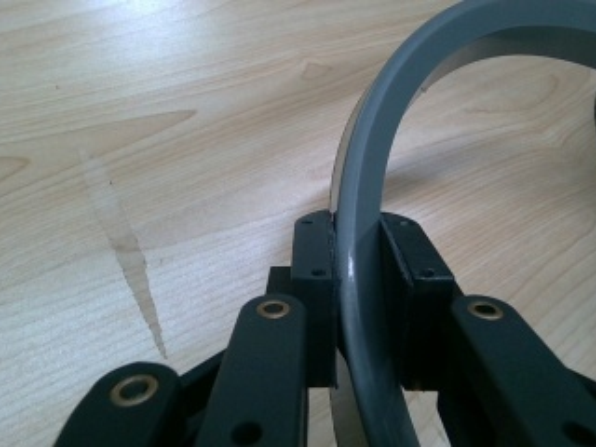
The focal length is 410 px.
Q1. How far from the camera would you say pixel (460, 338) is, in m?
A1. 0.065 m

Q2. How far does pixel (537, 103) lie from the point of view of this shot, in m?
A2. 0.262 m

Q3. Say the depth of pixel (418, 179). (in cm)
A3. 21.1 cm

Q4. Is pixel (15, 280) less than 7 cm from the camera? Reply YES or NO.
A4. NO

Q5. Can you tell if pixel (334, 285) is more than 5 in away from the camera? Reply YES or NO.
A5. NO

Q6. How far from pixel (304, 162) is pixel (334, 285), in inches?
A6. 5.0 in

